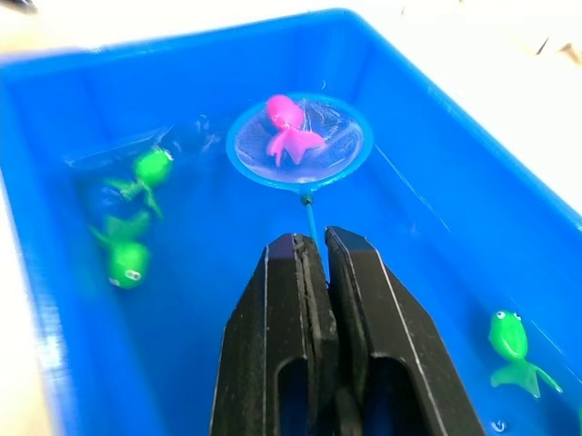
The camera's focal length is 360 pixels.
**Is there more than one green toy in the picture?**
Yes, there is more than one green toy.

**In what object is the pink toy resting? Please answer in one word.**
Net

**how far away is the point at (312, 129) from the camera in this shot
Give it in cm. Leave out the unit.**
18.2

**How far away does the pink fish at (289, 129) sit from the point where this was shot? Give it in cm. Leave out the unit.**
17.7

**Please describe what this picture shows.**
A black gripper holds a small blue net with a pink toy fish in it, above a blue container in which several green toy fish are visible.

**Nearer to camera: the point at (525, 175), or the point at (161, 167)?**
point at (525, 175)

